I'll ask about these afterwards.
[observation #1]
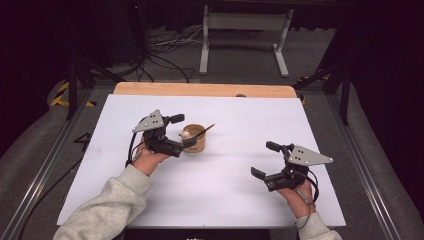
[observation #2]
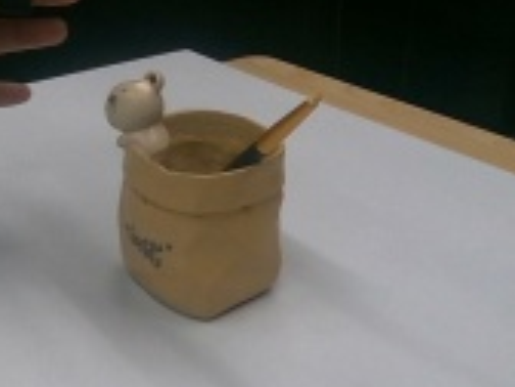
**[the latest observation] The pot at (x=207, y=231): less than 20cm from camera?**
no

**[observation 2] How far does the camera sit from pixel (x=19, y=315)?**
roughly 30.9cm

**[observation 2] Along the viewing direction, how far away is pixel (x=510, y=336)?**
roughly 31.3cm

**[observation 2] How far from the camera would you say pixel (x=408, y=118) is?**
roughly 60.2cm

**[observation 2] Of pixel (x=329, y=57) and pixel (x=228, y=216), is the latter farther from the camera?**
no

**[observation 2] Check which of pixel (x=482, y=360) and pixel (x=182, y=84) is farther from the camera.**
pixel (x=182, y=84)

